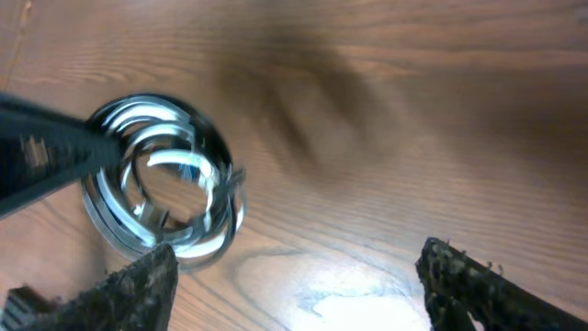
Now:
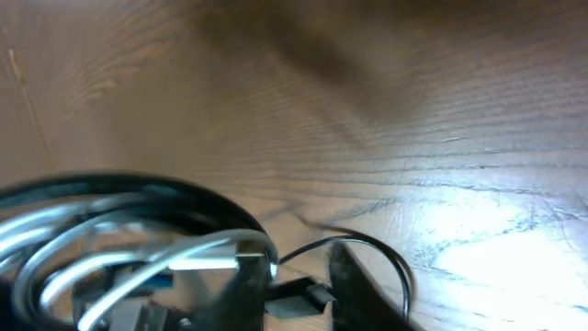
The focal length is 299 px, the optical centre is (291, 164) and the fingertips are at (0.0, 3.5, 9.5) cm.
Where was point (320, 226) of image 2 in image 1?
[245, 255]
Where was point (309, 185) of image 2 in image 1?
[251, 221]
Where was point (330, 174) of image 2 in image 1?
[268, 217]
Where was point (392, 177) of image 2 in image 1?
[310, 234]
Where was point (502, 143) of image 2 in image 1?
[380, 235]
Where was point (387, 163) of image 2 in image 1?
[310, 223]
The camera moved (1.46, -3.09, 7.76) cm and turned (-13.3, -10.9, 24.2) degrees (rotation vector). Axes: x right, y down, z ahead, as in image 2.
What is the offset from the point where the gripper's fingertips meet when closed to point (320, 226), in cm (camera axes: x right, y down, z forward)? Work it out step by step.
In image 1: (245, 255)
Lens distortion: small
With the camera's turn undone = (245, 255) rotated by (13.3, 10.9, -24.2) degrees = (327, 183)
Disparity in y = 183 - 226 = -43 px
Pixels from centre = 183 - 164 = 19 px
Depth = (focal length * move down - pixels from centre * move ahead) / disparity = (299 * (-3.09) - 19 * 7.76) / (-43) = (-923.91 - 147.44) / (-43) = -1071.35 / (-43) = 24.9 cm
Right of the camera = (x - centre x) * depth / focal length = (320 - 291) * 24.9 / 299 = 2.4 cm
Down from the camera = (y - centre y) * depth / focal length = (226 - 164) * 24.9 / 299 = 5.2 cm
Offset = (right, down, depth) - fingertips = (2.4, 5.2, 24.9) - (0.0, 3.5, 9.5) = (2.4, 1.7, 15.4) cm
Would closing now pinch that exact spot? no
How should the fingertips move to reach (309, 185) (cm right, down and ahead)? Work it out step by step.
In image 1: (251, 221)
Lens distortion: small
With the camera's turn undone = (251, 221) rotated by (13.3, 10.9, -24.2) degrees = (319, 152)
Disparity in y = 152 - 185 = -33 px
Pixels from centre = 152 - 164 = -12 px
Depth = (focal length * move down - pixels from centre * move ahead) / disparity = (299 * (-3.09) - (-12) * 7.76) / (-33) = (-923.91 - (-93.12)) / (-33) = -830.79 / (-33) = 25.2 cm
Right of the camera = (x - centre x) * depth / focal length = (309 - 291) * 25.2 / 299 = 1.5 cm
Down from the camera = (y - centre y) * depth / focal length = (185 - 164) * 25.2 / 299 = 1.8 cm
Offset = (right, down, depth) - fingertips = (1.5, 1.8, 25.2) - (0.0, 3.5, 9.5) = (1.5, -1.7, 15.7) cm
Would closing now pinch that exact spot? no
